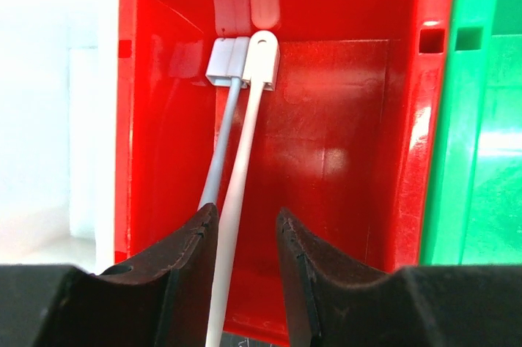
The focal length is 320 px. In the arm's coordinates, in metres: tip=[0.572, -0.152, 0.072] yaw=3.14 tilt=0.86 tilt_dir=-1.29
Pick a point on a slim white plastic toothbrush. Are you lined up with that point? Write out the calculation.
Slim white plastic toothbrush: pixel (243, 164)
Spot straight below the gripper: (270, 199)
Error right in the picture ≈ -0.006 m
Error up in the picture ≈ 0.022 m
Picture right, in the arm's axes = (cos(yaw), sin(yaw)) = (cos(3.14), sin(3.14)) = (-1.000, 0.002)
Picture up, in the arm's axes = (-sin(yaw), cos(yaw)) = (-0.002, -1.000)
Move = error right × picture right + error up × picture up = -0.006 × (-1.000, 0.002) + 0.022 × (-0.002, -1.000) = (0.006, -0.022) m
Target = tip + move = (0.572, -0.152) + (0.006, -0.022) = (0.578, -0.174) m
Length of the move = √(0.006² + (-0.022)²) = 0.023 m
Lined up (within 0.02 m)? 0.023 ≥ 0.02, so no
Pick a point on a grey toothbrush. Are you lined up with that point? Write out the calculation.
Grey toothbrush: pixel (223, 135)
Spot straight below the gripper: (270, 199)
Error right in the picture ≈ -0.019 m
Error up in the picture ≈ 0.038 m
Picture right, in the arm's axes = (cos(yaw), sin(yaw)) = (cos(3.14), sin(3.14)) = (-1.000, 0.002)
Picture up, in the arm's axes = (-sin(yaw), cos(yaw)) = (-0.002, -1.000)
Move = error right × picture right + error up × picture up = -0.019 × (-1.000, 0.002) + 0.038 × (-0.002, -1.000) = (0.019, -0.038) m
Target = tip + move = (0.572, -0.152) + (0.019, -0.038) = (0.591, -0.190) m
Length of the move = √(0.019² + (-0.038)²) = 0.042 m
Lined up (within 0.02 m)? 0.042 ≥ 0.02, so no
